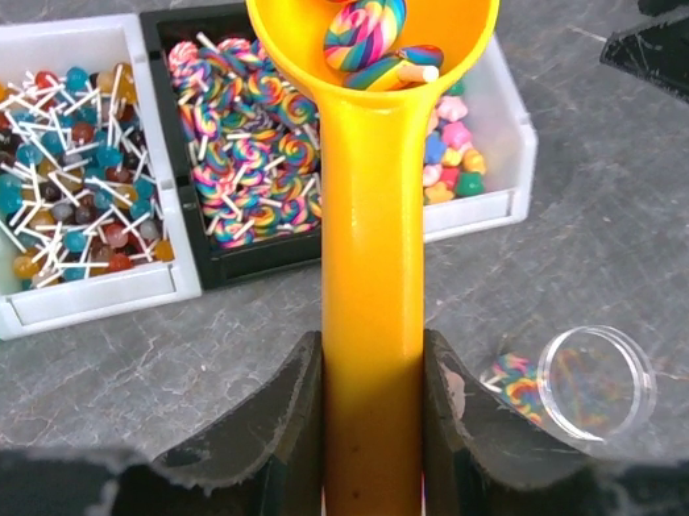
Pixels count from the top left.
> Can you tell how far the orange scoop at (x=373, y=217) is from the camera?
12.2 centimetres
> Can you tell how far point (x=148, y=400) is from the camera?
37.9 centimetres
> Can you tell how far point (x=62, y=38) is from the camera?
37.0 centimetres
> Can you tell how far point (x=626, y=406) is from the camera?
41.8 centimetres
